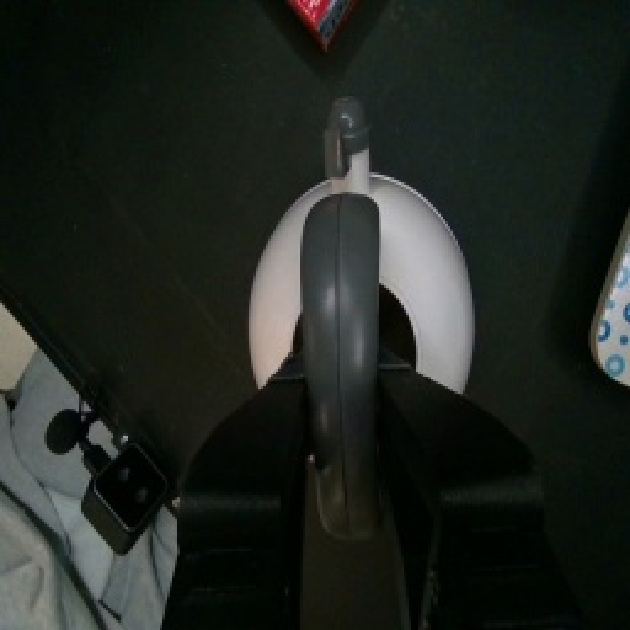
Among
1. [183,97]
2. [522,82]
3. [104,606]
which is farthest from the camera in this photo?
[104,606]

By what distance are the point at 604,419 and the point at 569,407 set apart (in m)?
0.02

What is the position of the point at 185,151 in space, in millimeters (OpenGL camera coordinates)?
(-95, 88, -280)

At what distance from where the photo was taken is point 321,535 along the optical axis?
0.31 meters

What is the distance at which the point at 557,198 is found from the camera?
0.23 meters

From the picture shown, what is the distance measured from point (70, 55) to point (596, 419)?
417 millimetres

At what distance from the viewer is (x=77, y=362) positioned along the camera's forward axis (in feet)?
1.05

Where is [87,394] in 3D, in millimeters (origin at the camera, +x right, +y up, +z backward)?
(-192, -51, -321)

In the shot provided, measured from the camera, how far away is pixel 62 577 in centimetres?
35.9

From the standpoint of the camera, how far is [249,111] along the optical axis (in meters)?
0.27

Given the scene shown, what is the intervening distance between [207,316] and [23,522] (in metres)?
0.25

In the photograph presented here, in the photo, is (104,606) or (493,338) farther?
(104,606)

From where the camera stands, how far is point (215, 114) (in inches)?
10.70

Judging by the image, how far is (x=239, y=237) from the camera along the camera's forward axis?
0.913 ft

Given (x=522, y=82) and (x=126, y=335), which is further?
(x=126, y=335)

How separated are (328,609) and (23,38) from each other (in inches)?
16.36

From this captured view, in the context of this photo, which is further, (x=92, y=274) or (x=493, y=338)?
(x=92, y=274)

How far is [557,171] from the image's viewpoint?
0.23 m

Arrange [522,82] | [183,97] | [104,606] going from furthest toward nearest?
[104,606], [183,97], [522,82]

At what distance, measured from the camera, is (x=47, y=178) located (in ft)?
1.00

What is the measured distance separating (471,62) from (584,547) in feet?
0.81

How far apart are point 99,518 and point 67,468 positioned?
0.314 feet

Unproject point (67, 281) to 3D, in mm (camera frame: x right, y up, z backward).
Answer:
(-204, 19, -314)
